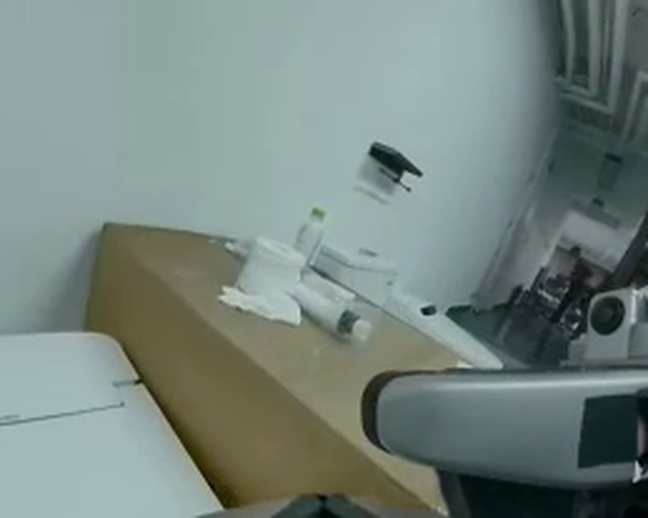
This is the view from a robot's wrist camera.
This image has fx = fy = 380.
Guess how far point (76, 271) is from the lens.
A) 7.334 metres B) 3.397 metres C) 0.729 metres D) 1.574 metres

C

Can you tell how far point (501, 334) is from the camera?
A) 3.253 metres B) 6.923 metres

A

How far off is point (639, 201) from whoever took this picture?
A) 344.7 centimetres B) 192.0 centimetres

A

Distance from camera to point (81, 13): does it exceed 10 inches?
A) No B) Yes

B

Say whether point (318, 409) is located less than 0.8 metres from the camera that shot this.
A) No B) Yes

B

